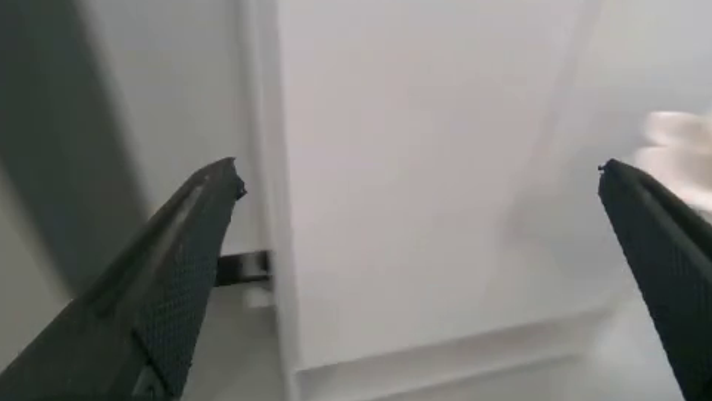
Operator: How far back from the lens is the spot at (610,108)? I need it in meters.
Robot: The spot at (610,108) sits about 0.40 m away.
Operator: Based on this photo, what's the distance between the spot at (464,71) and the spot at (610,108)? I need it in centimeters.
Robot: 15 cm
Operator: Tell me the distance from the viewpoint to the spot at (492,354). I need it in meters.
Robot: 0.69 m, roughly.
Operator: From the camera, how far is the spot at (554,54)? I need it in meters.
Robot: Estimated at 0.35 m.
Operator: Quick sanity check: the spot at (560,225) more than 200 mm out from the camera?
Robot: yes
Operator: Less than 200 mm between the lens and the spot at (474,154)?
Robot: no
